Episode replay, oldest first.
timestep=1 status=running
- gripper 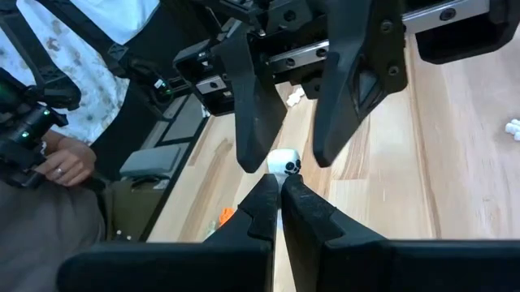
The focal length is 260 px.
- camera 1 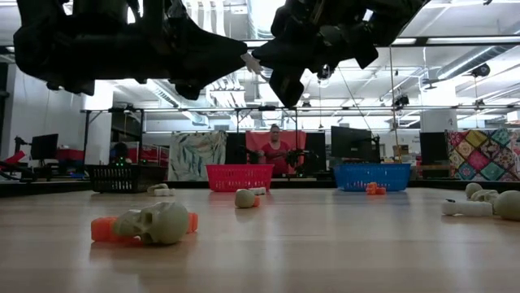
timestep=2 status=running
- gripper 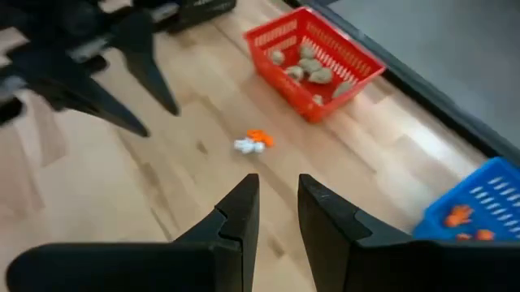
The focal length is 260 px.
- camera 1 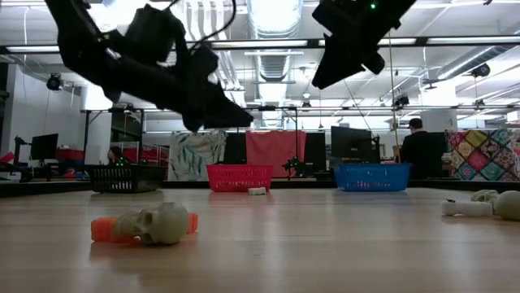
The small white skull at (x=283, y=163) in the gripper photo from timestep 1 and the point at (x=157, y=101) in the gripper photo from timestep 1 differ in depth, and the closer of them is the small white skull at (x=283, y=163) in the gripper photo from timestep 1.
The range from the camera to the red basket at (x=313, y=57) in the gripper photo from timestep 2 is 386 mm.
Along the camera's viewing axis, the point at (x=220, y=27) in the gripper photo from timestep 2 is 437 mm out.
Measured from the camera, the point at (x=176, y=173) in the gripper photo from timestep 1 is 484 mm away.
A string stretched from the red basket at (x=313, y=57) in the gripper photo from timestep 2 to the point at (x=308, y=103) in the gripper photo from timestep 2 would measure 115 mm.
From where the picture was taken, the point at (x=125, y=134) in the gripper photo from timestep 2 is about 329 mm away.
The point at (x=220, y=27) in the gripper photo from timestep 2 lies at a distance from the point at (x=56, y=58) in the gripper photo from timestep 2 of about 308 mm.
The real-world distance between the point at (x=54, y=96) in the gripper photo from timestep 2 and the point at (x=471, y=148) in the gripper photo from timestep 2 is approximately 444 mm.
